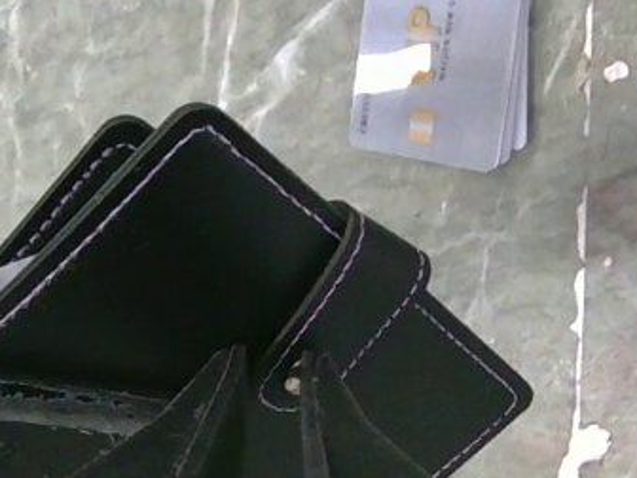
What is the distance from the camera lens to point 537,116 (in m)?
0.28

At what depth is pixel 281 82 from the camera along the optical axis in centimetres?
32.1

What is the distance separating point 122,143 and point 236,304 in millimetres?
33

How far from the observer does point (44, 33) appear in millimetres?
379

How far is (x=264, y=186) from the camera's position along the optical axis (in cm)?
13.5

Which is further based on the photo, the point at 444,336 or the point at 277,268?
the point at 444,336

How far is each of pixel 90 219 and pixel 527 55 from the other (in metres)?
0.18

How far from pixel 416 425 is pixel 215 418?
7.4 centimetres

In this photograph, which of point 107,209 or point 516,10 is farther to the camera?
point 516,10

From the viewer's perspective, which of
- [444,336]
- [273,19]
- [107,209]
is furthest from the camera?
[273,19]

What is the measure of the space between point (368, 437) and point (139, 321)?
0.05m

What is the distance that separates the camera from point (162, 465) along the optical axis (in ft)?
0.29

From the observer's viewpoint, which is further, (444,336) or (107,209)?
(444,336)

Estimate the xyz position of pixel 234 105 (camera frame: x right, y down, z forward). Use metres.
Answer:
(-0.034, -0.054, 0.334)

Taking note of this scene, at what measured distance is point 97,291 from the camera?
0.439 feet

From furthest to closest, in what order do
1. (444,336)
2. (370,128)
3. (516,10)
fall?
(370,128)
(516,10)
(444,336)

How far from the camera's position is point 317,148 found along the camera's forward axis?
1.047 ft

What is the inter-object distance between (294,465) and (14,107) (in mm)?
297

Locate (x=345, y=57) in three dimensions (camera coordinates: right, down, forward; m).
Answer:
(0.010, -0.067, 0.306)

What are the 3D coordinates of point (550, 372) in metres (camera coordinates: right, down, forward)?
(0.081, 0.047, 0.289)

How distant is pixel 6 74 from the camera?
396 millimetres

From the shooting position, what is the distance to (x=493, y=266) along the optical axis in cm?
29.2

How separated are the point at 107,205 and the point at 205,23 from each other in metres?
0.22
